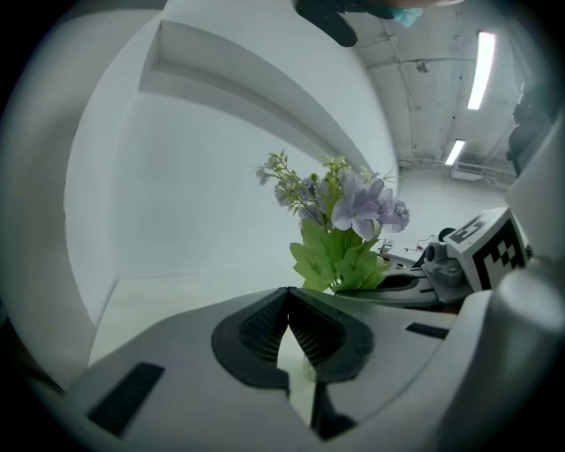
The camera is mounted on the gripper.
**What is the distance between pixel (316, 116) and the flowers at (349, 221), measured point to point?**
72.9 centimetres

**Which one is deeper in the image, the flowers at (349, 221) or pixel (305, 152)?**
pixel (305, 152)

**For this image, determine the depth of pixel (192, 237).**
41.8 centimetres

